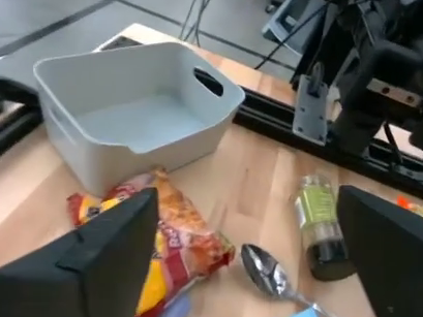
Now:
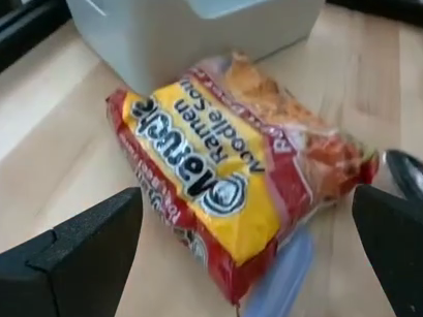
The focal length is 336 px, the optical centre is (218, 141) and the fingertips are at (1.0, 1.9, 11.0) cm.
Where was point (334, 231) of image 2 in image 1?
[205, 294]
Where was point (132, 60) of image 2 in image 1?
[89, 173]
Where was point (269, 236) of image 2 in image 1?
[159, 298]
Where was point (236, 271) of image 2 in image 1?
out of view
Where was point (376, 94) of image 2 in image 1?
[252, 199]
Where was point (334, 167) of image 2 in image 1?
[206, 256]
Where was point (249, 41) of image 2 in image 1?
[169, 160]
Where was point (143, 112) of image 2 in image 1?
[92, 214]
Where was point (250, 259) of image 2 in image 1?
[146, 312]
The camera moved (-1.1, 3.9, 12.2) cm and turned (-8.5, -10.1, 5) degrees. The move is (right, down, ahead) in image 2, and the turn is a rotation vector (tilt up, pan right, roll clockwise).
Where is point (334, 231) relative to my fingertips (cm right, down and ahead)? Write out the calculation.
In image 1: (205, 294)
Lens distortion: small
Without the rotation = (205, 294) rotated by (8.5, 10.1, -5) degrees = (274, 237)
Disparity in x = 274 - 334 = -60 px
Pixels from centre = 274 - 218 = 56 px
Depth = (focal length · move right - pixels from centre · move ahead) / disparity = (336 · (-1.1) - 56 · 12.2) / (-60) = (-369.6 - 683.2) / (-60) = -1052.8 / (-60) = 17.5 cm
Right of the camera = (x - centre x) · depth / focal length = (334 - 218) · 17.5 / 336 = 6.0 cm
Down from the camera = (y - centre y) · depth / focal length = (231 - 141) · 17.5 / 336 = 4.7 cm
Offset = (right, down, depth) - fingertips = (6.0, 4.7, 17.5) - (1.0, 1.9, 11.0) = (5.0, 2.8, 6.5) cm
Between the fingers? no
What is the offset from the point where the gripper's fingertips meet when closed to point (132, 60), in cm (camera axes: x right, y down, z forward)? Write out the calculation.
In image 1: (89, 173)
Lens distortion: small
Without the rotation = (89, 173) rotated by (8.5, 10.1, -5) degrees = (155, 131)
Disparity in y = 131 - 60 = 71 px
Pixels from centre = 131 - 141 = -10 px
Depth = (focal length · move down - pixels from centre · move ahead) / disparity = (336 · 3.9 - (-10) · 12.2) / 71 = (1310.4 - (-122)) / 71 = 1432.4 / 71 = 20.2 cm
Right of the camera = (x - centre x) · depth / focal length = (132 - 218) · 20.2 / 336 = -5.2 cm
Down from the camera = (y - centre y) · depth / focal length = (60 - 141) · 20.2 / 336 = -4.9 cm
Offset = (right, down, depth) - fingertips = (-5.2, -4.9, 20.2) - (1.0, 1.9, 11.0) = (-6.2, -6.8, 9.2) cm
Between the fingers? no
